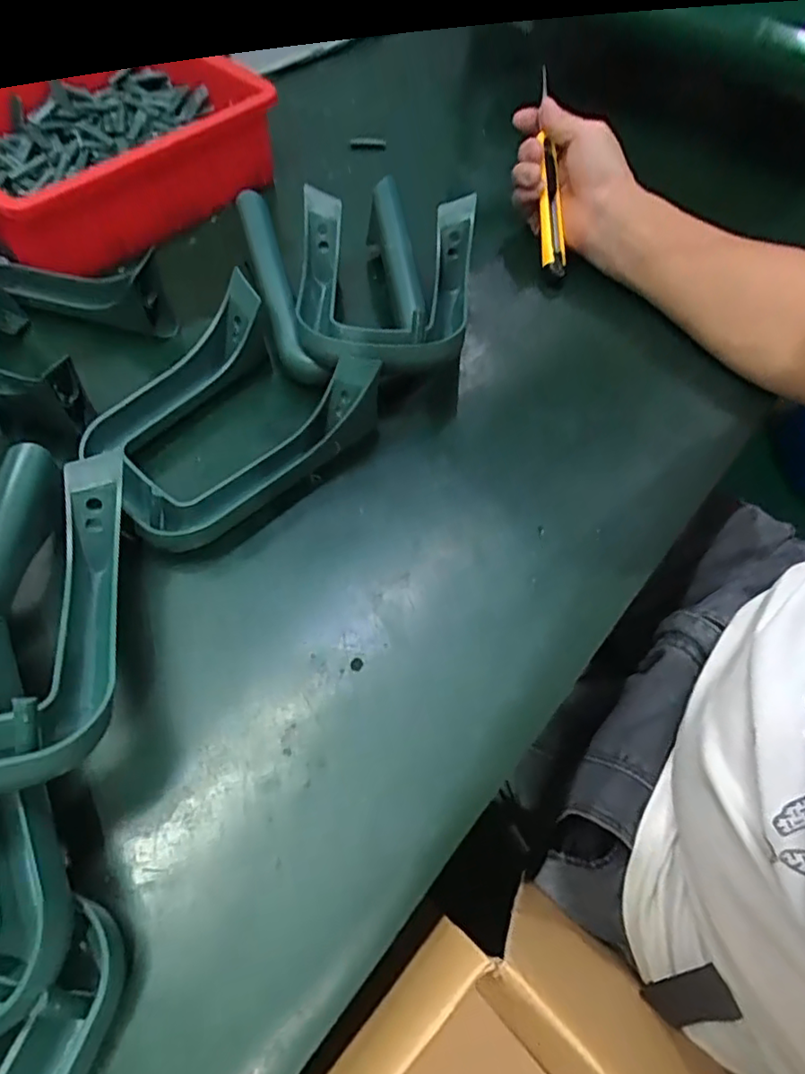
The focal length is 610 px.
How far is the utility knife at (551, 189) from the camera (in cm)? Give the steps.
Edge pixels: (541, 68), (555, 282)
Physical size across the view ≈ 17.8 cm
Size in pixels = √((555 - 541)² + (282 - 68)²) = 214 px
Distance from the camera = focal length × physical size / size in pixels = 610 × 17.8 / 214 = 50.7 cm
